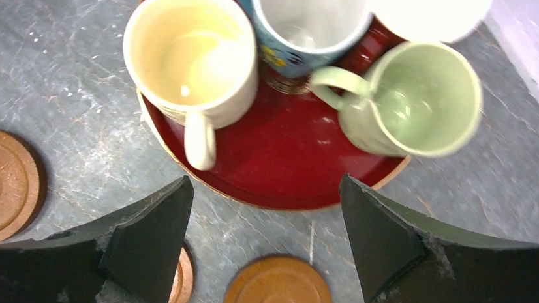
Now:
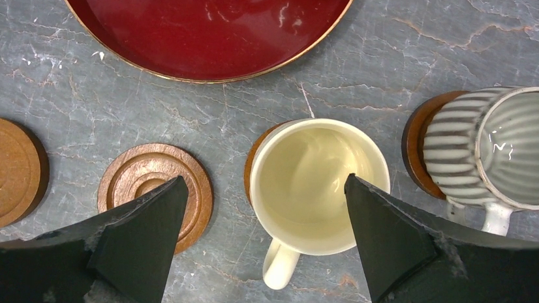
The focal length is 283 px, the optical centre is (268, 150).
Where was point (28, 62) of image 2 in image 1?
[69, 94]
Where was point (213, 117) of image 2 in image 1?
[221, 220]
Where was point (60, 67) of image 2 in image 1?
[97, 111]
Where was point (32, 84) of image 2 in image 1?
[63, 116]
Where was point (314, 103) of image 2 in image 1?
[316, 245]
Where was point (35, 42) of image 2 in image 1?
[84, 78]
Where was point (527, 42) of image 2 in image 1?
hidden
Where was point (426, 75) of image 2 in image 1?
hidden
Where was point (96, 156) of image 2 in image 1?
[95, 211]
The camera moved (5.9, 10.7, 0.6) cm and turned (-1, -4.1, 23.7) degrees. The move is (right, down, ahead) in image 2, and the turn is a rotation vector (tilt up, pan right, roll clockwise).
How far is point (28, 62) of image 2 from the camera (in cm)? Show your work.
In image 1: (69, 94)
Lens distortion: small
Without the rotation = (69, 94) rotated by (1, 4.1, -23.7) degrees = (91, 169)
Shift in y = 169 - 62 = 107 px
Pixels from centre = 169 - 150 = 19 px
Depth = (focal length × move down - pixels from centre × move ahead) / shift = (283 × 10.7 - 19 × 0.6) / 107 = (3028.1 - 11.4) / 107 = 3016.7 / 107 = 28.2 cm
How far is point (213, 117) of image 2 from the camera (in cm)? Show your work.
In image 1: (221, 220)
Lens distortion: small
Without the rotation = (221, 220) rotated by (1, 4.1, -23.7) degrees = (272, 223)
Shift in y = 223 - 117 = 106 px
Pixels from centre = 223 - 150 = 73 px
Depth = (focal length × move down - pixels from centre × move ahead) / shift = (283 × 10.7 - 73 × 0.6) / 106 = (3028.1 - 43.8) / 106 = 2984.3 / 106 = 28.2 cm
